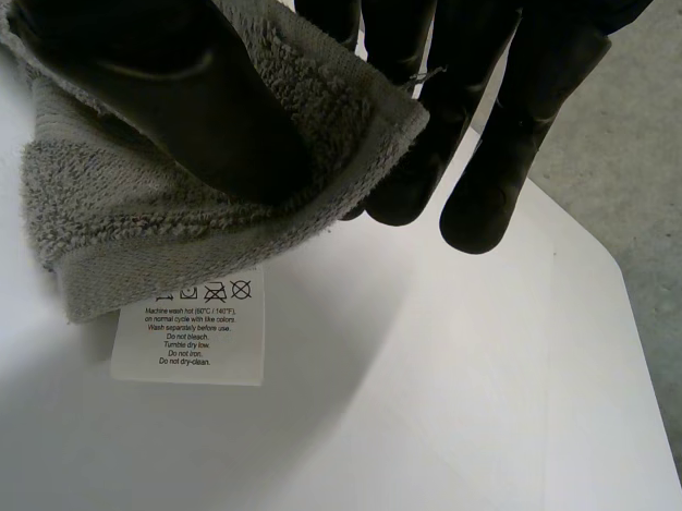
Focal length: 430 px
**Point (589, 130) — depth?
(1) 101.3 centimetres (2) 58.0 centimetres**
(2)

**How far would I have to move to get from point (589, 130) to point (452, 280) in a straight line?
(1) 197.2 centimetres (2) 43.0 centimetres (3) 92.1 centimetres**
(2)

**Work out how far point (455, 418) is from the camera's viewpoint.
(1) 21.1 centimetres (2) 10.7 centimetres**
(1)

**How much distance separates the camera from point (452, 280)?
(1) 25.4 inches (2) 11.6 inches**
(2)

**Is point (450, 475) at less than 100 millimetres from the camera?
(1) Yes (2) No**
(2)

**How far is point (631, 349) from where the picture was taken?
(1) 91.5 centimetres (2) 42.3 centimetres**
(2)

